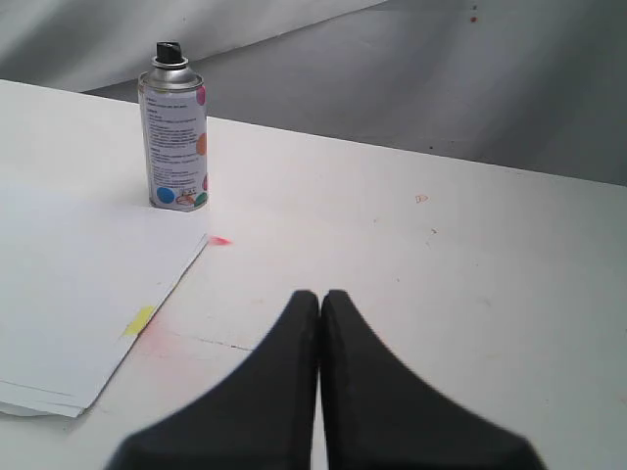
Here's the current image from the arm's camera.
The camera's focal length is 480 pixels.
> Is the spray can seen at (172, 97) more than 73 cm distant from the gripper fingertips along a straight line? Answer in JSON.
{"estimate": false}
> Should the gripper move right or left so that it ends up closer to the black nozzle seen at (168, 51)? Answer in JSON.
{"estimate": "left"}
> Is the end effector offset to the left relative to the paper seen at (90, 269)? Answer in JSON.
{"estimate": false}
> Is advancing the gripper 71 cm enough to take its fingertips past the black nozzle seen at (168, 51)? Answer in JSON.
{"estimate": true}
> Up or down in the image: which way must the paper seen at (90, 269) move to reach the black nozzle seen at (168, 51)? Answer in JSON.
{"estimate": "up"}
